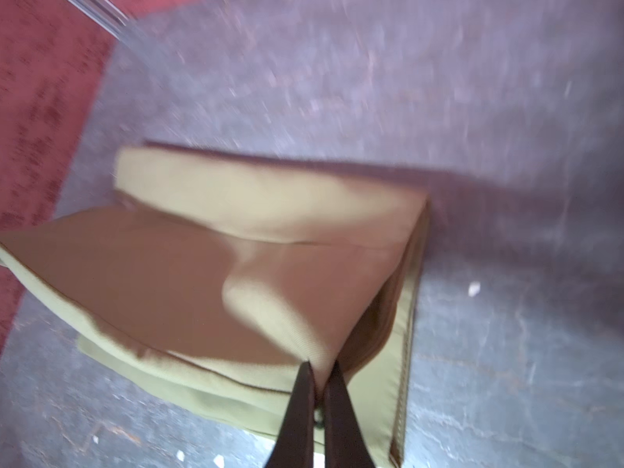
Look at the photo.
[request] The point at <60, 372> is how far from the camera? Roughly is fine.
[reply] Approx. 37 centimeters.
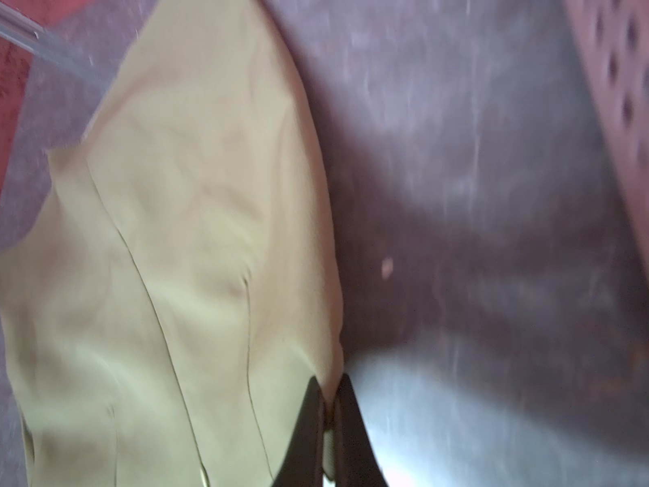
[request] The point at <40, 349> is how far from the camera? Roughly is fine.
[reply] Approx. 28 centimeters.
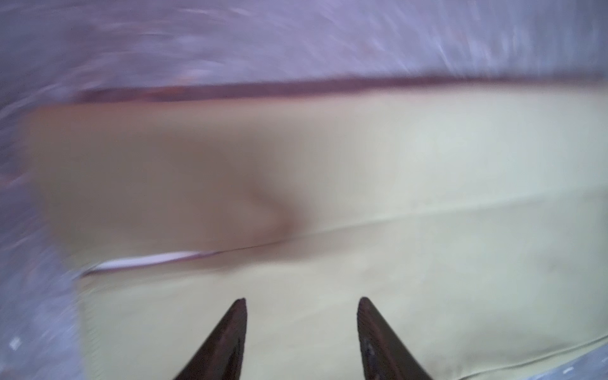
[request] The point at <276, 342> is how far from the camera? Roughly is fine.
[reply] Approx. 15 centimeters.
